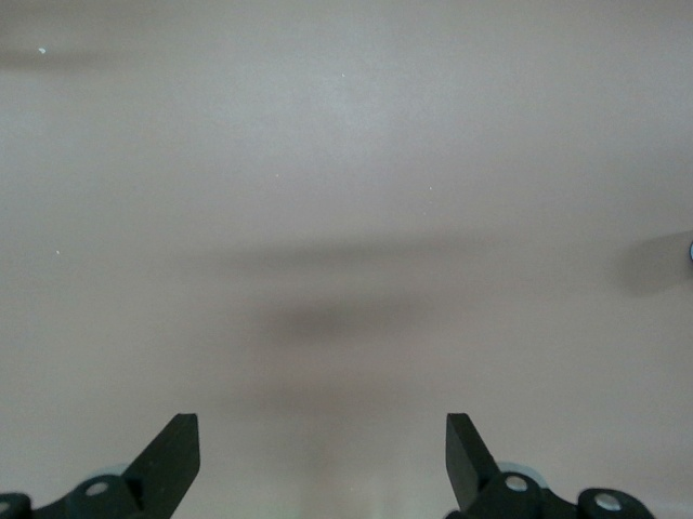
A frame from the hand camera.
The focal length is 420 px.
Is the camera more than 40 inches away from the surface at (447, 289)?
No

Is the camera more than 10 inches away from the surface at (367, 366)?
Yes

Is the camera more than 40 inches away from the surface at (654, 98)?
No

